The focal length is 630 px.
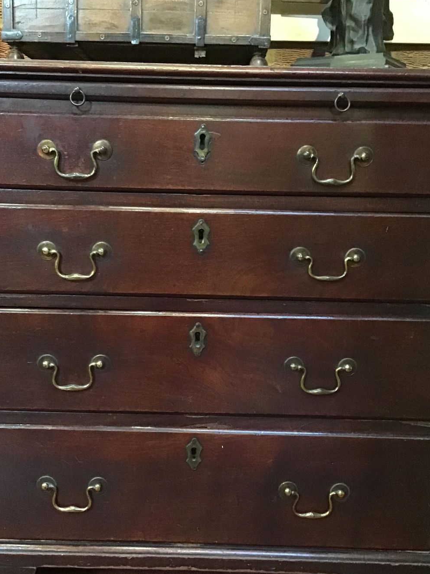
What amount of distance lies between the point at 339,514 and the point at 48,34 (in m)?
1.09

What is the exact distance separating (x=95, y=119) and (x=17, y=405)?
1.78ft

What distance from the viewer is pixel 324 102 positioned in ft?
3.63

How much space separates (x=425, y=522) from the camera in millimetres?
1202

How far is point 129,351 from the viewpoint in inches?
45.5

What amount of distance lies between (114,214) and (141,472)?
49cm

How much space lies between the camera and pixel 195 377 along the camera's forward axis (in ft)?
3.82

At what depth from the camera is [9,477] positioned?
1.18m

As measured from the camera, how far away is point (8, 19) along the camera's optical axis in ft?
4.06

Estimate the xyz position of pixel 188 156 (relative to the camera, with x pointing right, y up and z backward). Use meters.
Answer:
(-0.05, 0.23, -1.11)

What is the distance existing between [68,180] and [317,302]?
50 centimetres

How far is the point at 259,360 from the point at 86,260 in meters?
0.37

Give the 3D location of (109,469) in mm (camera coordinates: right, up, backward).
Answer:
(-202, -351, -1188)

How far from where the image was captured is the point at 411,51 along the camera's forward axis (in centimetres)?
165

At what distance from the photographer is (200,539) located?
47.6 inches

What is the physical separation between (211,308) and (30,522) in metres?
0.55

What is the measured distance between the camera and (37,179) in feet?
3.65

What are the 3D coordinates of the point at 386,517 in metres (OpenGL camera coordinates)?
(0.33, -0.44, -1.20)
